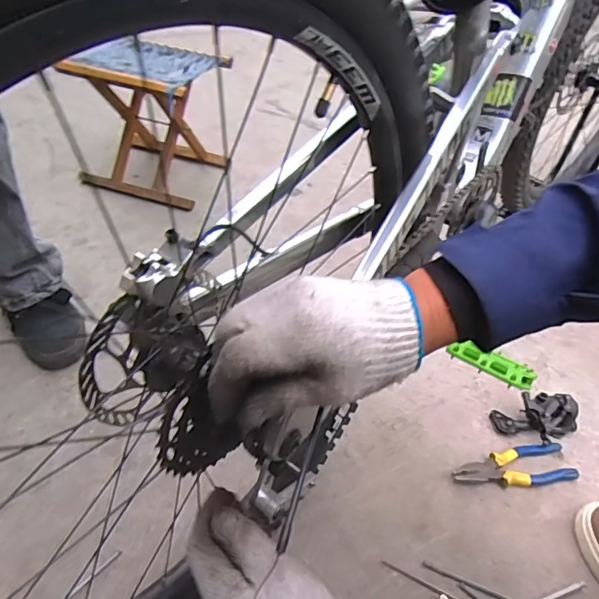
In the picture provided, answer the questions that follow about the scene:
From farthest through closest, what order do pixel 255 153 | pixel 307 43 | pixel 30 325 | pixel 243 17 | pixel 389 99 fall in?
pixel 255 153, pixel 30 325, pixel 389 99, pixel 307 43, pixel 243 17

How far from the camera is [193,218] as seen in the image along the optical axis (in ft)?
3.718

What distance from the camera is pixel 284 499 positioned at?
0.394m

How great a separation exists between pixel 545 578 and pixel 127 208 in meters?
1.046

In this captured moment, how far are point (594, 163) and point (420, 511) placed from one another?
112.8 cm

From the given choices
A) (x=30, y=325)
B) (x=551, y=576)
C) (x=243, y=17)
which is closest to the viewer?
(x=243, y=17)

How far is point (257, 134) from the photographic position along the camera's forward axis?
1.445 metres

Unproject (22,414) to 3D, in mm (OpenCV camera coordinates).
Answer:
(-419, 174, 734)

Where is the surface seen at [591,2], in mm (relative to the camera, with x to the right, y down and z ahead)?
(491, -499, 815)

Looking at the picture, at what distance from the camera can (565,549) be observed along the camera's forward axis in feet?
2.175

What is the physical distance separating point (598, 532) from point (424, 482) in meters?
0.231

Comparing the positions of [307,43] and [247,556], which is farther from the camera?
[247,556]

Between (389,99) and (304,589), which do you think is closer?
(304,589)

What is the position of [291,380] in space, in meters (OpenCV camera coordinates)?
(-0.005, 0.051, 0.304)

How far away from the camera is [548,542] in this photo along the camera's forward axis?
66.9 centimetres

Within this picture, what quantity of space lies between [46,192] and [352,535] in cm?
98.9

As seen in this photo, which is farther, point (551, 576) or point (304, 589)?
point (551, 576)

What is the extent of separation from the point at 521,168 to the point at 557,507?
2.180ft

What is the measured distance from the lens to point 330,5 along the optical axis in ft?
1.004

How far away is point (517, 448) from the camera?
763mm

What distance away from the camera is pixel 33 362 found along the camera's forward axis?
2.590ft

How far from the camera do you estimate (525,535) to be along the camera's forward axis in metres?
0.677

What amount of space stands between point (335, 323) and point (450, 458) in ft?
1.856
